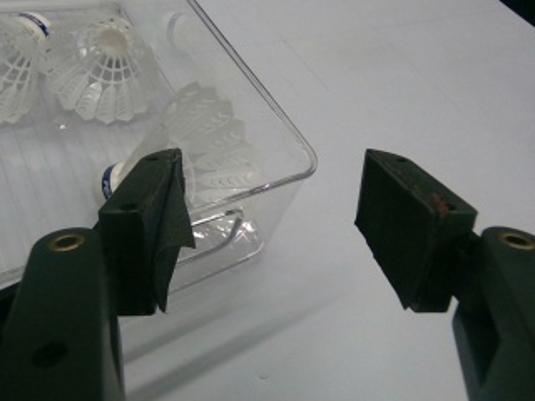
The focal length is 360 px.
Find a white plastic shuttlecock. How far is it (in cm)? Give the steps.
Pixel: (99, 67)
Edge pixels: (45, 57), (155, 77)
Apparent size = sqrt((155 - 45)**2 + (77 - 57)**2) = 112 px
True size ~ 6.7 cm
Depth = focal length * true size / apparent size = 360 * 6.7 / 112 = 21.5 cm
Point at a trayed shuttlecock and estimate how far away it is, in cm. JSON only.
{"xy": [198, 129], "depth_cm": 17.4}
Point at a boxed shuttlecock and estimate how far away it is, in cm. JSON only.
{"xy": [54, 87], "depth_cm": 21.3}
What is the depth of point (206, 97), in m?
0.162
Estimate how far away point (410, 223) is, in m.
0.087
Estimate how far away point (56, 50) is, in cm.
20.8
